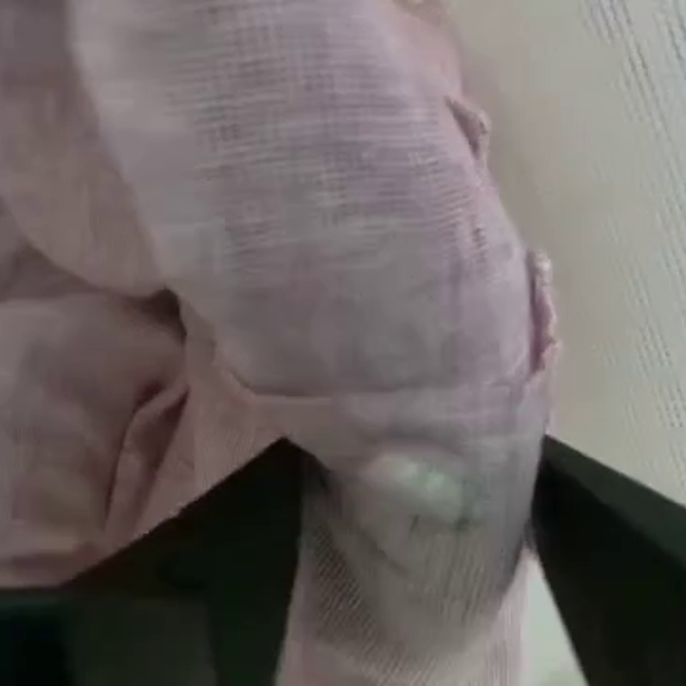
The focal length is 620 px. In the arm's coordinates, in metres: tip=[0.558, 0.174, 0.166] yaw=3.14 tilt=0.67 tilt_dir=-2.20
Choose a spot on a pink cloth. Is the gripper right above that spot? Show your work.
Pink cloth: pixel (82, 340)
Where the gripper would land: (408, 457)
Error right in the picture ≈ -0.053 m
Error up in the picture ≈ 0.029 m
Picture right, in the arm's axes = (cos(yaw), sin(yaw)) = (cos(3.14), sin(3.14)) = (-1.000, 0.002)
Picture up, in the arm's axes = (-sin(yaw), cos(yaw)) = (-0.002, -1.000)
Move = error right × picture right + error up × picture up = -0.053 × (-1.000, 0.002) + 0.029 × (-0.002, -1.000) = (0.053, -0.029) m
New position = tip + move = (0.558, 0.174) + (0.053, -0.029) = (0.611, 0.145) m
Distance to move = √(0.053² + (-0.029)²) = 0.060 m
Lined up (within 0.02 m)? 0.060 ≥ 0.02, so no
